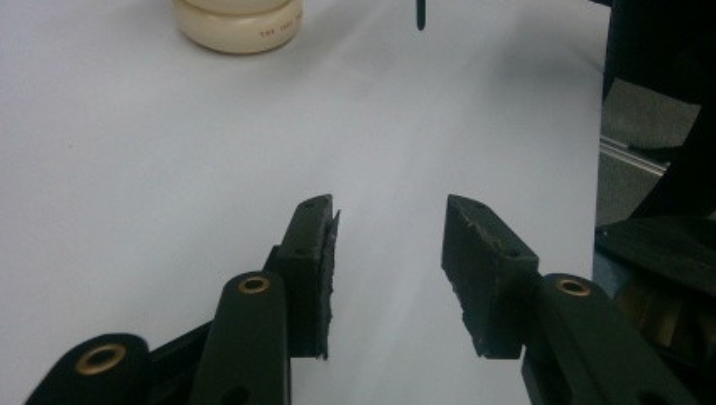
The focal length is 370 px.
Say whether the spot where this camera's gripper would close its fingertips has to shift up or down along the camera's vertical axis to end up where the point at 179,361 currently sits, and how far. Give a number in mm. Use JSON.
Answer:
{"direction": "down", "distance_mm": 22}

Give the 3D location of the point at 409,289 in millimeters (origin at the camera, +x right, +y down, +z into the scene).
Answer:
(28, 46, 194)

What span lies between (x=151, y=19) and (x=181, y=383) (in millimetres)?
332

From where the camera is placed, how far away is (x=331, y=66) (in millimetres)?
294

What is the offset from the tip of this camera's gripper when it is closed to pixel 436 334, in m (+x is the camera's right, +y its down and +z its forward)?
(0.029, 0.060, 0.069)

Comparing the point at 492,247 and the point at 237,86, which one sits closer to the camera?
the point at 492,247

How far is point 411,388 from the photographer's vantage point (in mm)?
166

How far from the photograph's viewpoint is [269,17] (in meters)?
0.270

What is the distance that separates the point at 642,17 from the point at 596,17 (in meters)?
0.084

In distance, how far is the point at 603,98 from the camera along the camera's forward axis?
32.4 centimetres

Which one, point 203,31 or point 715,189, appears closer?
point 203,31

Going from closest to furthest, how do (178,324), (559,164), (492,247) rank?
1. (492,247)
2. (178,324)
3. (559,164)

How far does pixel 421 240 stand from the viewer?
21.2 cm

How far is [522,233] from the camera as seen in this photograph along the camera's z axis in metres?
0.224

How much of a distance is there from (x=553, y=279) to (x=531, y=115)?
0.256m

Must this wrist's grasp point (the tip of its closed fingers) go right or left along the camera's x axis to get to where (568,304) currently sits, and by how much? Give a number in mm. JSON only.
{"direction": "right", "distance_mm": 27}

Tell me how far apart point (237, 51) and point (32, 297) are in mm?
205

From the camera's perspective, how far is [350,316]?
182mm

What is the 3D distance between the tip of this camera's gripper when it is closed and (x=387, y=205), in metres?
0.111

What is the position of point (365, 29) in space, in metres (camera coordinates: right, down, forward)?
(0.009, -0.157, 0.331)

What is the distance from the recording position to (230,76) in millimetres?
273

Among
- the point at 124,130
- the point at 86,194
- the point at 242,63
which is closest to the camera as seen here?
the point at 86,194

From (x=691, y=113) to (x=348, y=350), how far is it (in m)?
1.746

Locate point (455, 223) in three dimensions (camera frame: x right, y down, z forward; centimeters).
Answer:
(2.6, 0.6, 9.6)

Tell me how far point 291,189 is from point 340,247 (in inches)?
1.89

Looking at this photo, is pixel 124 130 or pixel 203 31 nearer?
pixel 124 130

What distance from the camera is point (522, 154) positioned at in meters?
0.263
